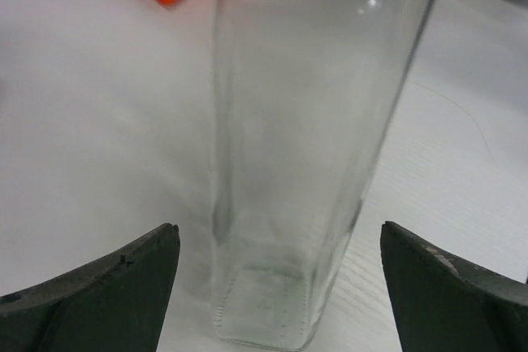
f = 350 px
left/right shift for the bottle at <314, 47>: 1.1 inches right
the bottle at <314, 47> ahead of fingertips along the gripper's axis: 6.8 inches
